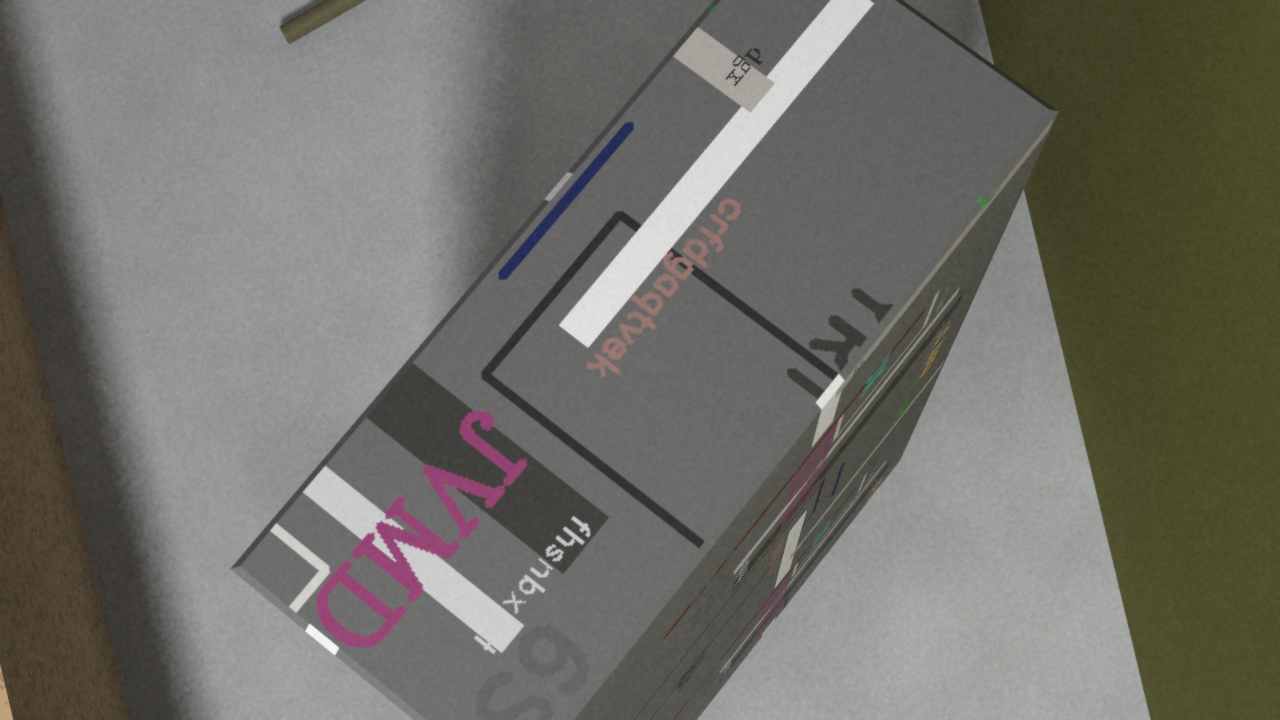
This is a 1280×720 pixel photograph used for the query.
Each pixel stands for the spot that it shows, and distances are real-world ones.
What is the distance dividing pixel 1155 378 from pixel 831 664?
3.26 inches

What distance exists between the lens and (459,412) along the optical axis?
216 mm

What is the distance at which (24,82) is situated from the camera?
0.411 metres

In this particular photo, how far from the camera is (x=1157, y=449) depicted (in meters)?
0.339

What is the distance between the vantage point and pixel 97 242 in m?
0.402

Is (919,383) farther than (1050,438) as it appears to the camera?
No

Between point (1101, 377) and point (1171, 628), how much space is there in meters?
0.045

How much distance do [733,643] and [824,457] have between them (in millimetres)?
82

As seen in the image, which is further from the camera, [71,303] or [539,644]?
[71,303]

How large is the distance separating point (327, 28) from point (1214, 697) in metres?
0.204

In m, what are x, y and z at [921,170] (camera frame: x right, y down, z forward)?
(0.029, -0.019, 0.222)

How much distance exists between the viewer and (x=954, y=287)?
25.4 cm

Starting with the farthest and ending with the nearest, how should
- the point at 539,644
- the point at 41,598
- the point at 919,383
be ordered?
the point at 41,598
the point at 919,383
the point at 539,644

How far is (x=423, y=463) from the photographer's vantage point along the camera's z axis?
0.215 metres

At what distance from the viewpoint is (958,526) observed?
386 mm

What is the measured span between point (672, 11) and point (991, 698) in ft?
0.464

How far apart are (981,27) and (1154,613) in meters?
0.119

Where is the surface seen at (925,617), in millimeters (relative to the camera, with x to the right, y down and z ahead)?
(50, 45, 381)

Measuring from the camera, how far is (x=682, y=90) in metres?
0.225

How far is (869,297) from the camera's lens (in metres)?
0.219

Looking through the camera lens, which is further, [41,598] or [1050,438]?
[1050,438]

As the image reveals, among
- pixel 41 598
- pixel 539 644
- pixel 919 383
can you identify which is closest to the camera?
pixel 539 644

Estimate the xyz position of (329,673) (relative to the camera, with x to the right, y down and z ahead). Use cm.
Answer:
(-5.5, 5.5, 38.1)
